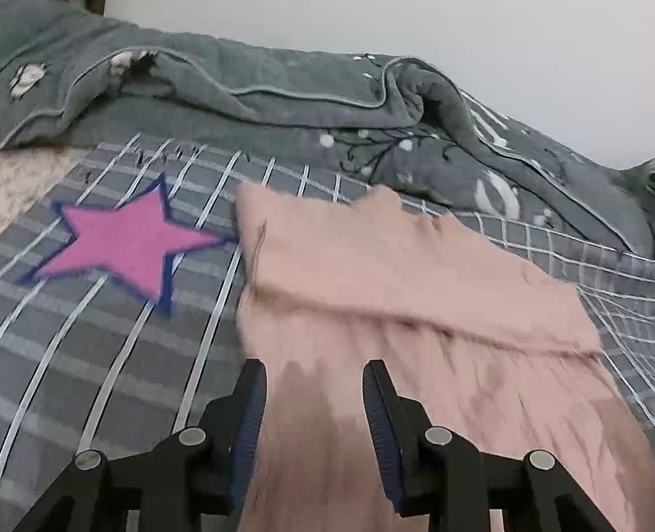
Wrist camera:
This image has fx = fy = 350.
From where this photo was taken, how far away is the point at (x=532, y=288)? 0.351 m
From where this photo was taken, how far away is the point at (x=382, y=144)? 0.463 m
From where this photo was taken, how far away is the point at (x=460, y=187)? 0.475 m
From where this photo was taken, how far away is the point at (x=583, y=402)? 0.220 m
